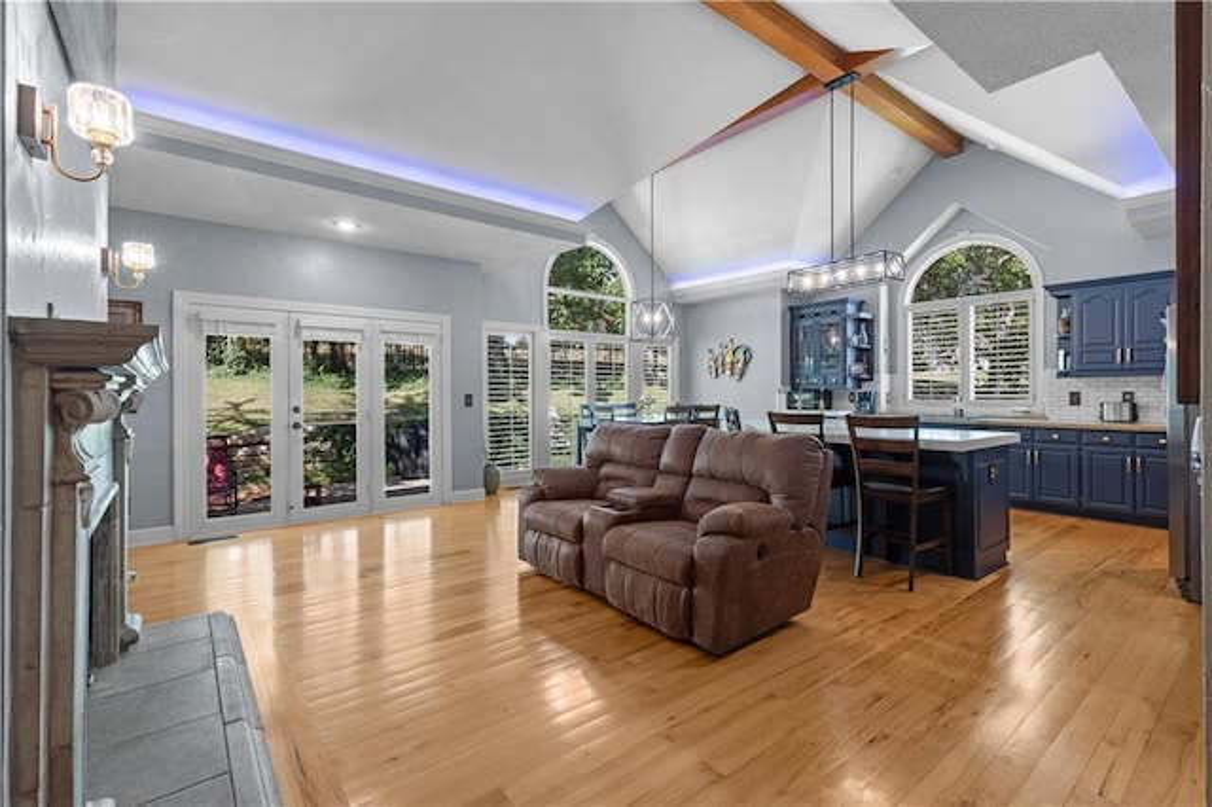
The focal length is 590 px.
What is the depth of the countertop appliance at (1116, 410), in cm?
571.9
